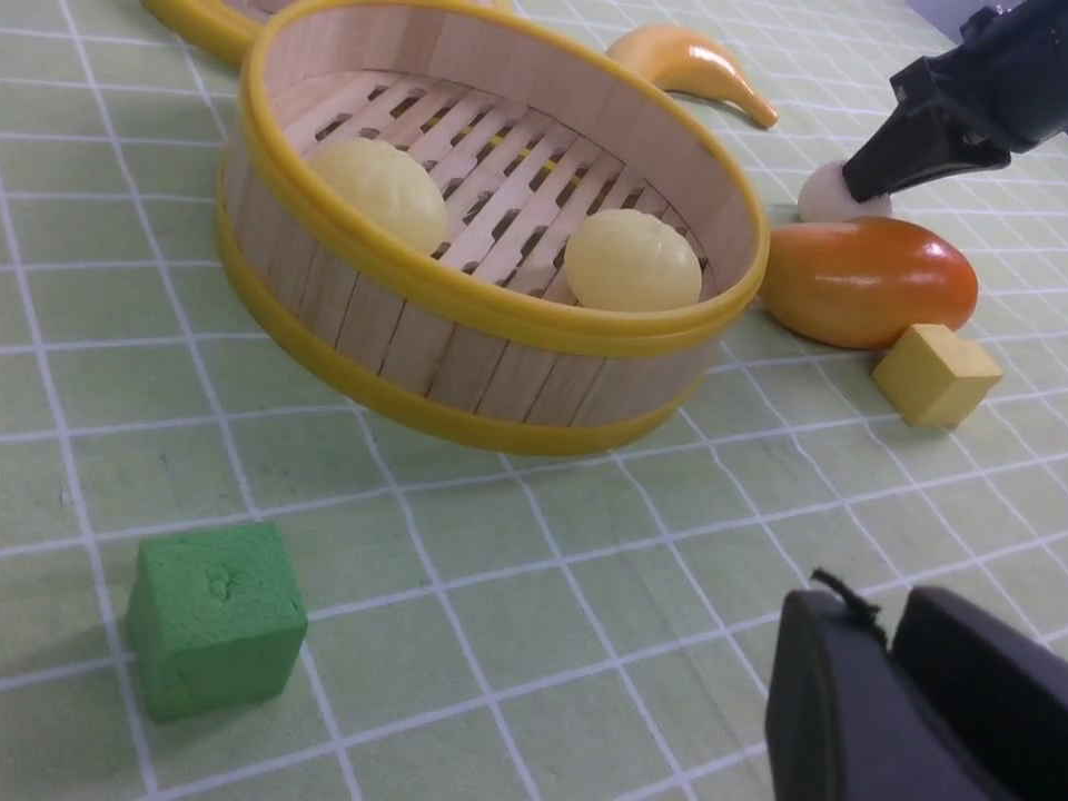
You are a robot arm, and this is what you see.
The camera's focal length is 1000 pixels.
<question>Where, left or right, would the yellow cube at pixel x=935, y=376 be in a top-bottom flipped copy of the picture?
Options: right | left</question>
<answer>right</answer>
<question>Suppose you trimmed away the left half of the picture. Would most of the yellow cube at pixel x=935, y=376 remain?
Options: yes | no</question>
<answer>yes</answer>
